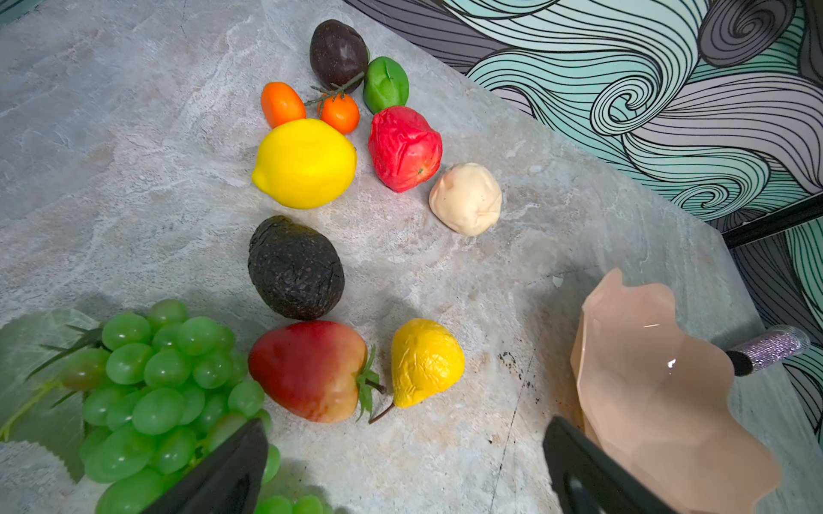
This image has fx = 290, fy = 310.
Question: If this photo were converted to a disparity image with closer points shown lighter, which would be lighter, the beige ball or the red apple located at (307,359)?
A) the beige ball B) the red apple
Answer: B

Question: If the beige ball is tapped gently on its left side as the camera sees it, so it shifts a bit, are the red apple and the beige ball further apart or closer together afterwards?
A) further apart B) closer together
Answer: A

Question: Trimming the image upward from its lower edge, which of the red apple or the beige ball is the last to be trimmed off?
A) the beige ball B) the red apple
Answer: A

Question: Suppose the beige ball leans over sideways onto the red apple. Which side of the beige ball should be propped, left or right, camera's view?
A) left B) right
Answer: A

